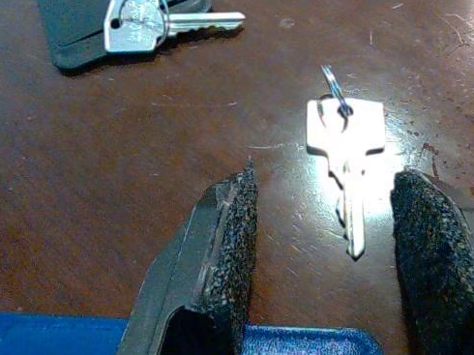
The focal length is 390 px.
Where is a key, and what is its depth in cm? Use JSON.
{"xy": [142, 28], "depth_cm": 15.4}
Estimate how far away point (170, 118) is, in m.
0.140
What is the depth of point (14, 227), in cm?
12.0
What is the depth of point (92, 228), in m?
0.118
